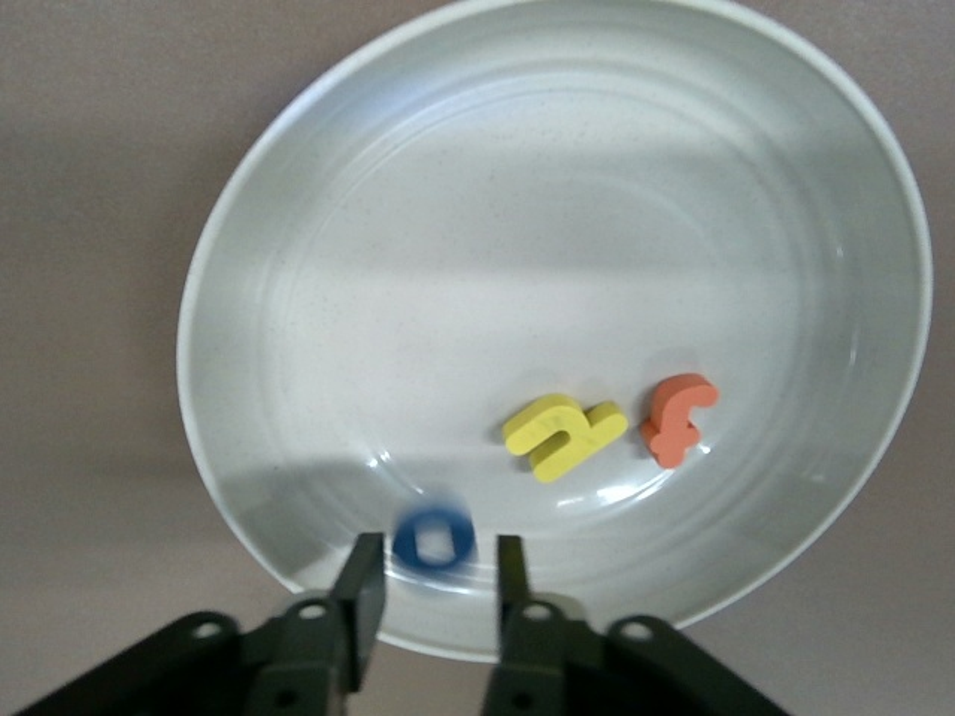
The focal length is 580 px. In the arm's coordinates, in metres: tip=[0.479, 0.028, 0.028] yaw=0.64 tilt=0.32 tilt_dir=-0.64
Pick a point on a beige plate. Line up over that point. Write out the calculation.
Beige plate: at (449, 224)
Going straight down, the gripper lands at: (438, 504)
Gap right in the image ~ 0.006 m
Gap up in the image ~ 0.092 m
Image right, in the arm's axes = (cos(yaw), sin(yaw)) = (cos(0.64), sin(0.64)) = (0.802, 0.597)
Image up, in the arm's axes = (-sin(yaw), cos(yaw)) = (-0.597, 0.802)
Move = gap right * image right + gap up * image up = 0.006 * (0.802, 0.597) + 0.092 * (-0.597, 0.802) = (-0.050, 0.077) m
New position = tip + move = (0.479, 0.028) + (-0.050, 0.077) = (0.429, 0.105) m
Length of the move = sqrt((-0.050)**2 + 0.077**2) = 0.092 m
Lined up before the move (within 0.02 m)? 0.092 >= 0.02, so no
